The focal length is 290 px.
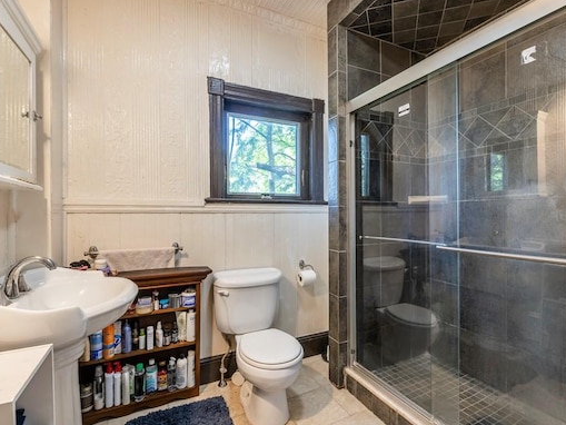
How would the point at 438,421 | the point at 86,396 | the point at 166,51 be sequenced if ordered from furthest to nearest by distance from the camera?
the point at 166,51, the point at 86,396, the point at 438,421

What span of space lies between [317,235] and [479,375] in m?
1.36

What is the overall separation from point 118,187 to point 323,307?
163 cm

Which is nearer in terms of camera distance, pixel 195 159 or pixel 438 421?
pixel 438 421

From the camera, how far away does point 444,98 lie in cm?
164

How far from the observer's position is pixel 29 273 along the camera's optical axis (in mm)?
1335

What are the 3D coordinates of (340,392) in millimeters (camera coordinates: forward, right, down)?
(1779, 363, 1110)

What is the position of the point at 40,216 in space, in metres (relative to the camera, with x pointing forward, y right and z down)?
(1.46, -1.13, 0.02)

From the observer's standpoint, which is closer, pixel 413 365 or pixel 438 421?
pixel 438 421

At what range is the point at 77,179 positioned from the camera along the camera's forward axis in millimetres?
1693

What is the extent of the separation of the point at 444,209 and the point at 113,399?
84.6 inches

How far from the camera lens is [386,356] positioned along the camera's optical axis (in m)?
1.90

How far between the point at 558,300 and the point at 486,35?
4.58ft

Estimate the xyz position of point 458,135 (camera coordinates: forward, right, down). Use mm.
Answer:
(1854, 1152, -504)

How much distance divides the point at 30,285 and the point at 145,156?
0.86 m

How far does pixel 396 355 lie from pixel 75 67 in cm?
258

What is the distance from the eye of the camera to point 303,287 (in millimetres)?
2191

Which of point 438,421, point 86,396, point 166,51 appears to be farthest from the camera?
point 166,51

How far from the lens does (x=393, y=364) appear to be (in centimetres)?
187

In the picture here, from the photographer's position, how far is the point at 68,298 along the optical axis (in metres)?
1.29

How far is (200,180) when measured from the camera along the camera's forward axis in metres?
1.93

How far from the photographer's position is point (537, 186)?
61.7 inches

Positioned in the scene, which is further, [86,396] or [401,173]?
[401,173]
